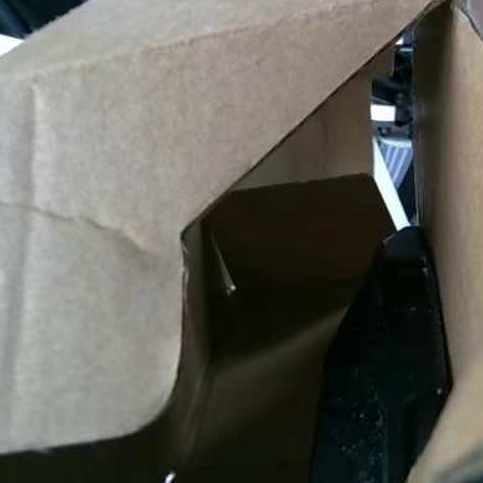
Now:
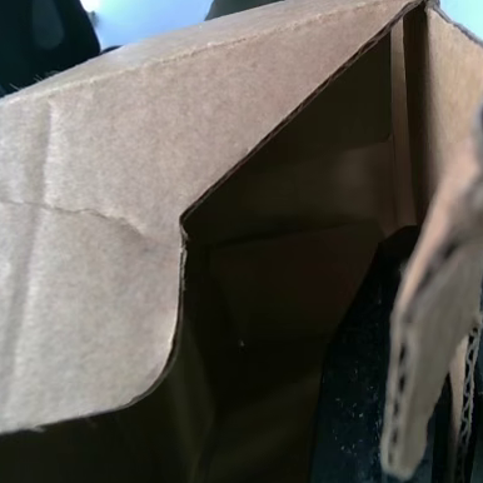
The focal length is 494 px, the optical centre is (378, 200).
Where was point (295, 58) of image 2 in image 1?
moved
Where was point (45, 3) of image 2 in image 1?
out of view
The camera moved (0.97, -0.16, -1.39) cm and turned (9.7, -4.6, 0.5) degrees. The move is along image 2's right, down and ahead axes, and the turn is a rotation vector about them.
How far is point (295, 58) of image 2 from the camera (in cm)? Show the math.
Same point in image 1: it moved, so can't triangulate
Estimated depth: about 6.5 cm
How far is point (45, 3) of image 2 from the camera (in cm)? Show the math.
Same point in image 1: out of view, so can't triangulate
Estimated depth: about 88.0 cm
